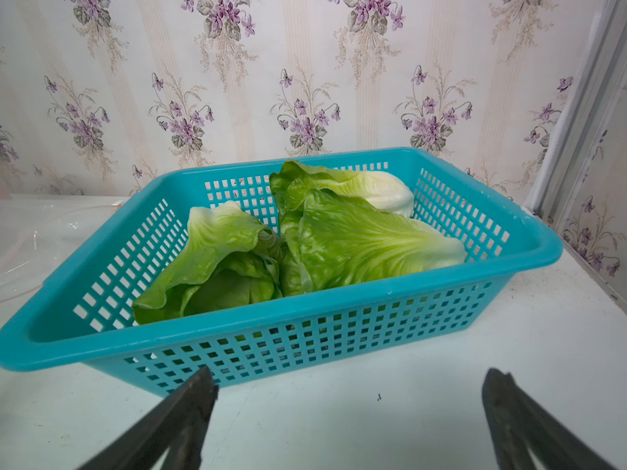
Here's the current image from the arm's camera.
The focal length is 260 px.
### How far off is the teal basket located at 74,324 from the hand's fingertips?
7.8 in.

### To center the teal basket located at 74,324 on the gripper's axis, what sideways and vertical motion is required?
Left by 7.1 in / down by 1.6 in.

